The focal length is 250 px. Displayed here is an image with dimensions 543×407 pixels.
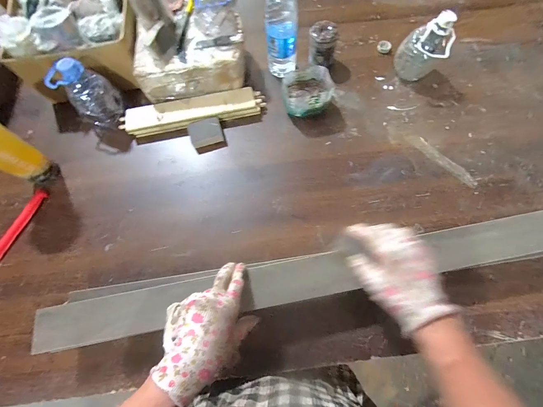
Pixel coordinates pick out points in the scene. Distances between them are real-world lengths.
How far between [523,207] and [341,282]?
0.418 metres

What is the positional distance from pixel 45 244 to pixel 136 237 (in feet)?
0.587

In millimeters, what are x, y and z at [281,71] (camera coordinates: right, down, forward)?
(24, -322, 609)

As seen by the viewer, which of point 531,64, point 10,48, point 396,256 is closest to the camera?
point 396,256

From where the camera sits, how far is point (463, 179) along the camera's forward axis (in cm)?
51.4

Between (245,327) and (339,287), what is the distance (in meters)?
0.151

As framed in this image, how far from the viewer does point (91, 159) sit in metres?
0.549

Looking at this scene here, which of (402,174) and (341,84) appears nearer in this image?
(402,174)

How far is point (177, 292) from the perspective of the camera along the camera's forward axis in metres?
0.401

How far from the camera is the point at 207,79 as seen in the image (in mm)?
529

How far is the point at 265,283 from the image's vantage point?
1.278 feet

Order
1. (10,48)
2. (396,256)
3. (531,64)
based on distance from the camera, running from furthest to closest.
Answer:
1. (531,64)
2. (10,48)
3. (396,256)

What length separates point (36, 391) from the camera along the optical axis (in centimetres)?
41.2

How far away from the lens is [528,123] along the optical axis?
0.550 meters

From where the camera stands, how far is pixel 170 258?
1.544 ft

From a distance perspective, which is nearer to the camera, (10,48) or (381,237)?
(381,237)

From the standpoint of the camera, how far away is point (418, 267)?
0.971 feet

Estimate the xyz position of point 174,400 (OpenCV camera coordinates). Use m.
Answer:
(-0.105, 0.213, 0.270)

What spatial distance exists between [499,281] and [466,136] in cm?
30.2

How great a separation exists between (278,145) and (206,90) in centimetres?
20.1

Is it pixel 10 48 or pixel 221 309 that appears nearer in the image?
pixel 221 309

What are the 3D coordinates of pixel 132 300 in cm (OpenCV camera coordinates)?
(-21.8, 15.2, 39.0)

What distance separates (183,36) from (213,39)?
64mm
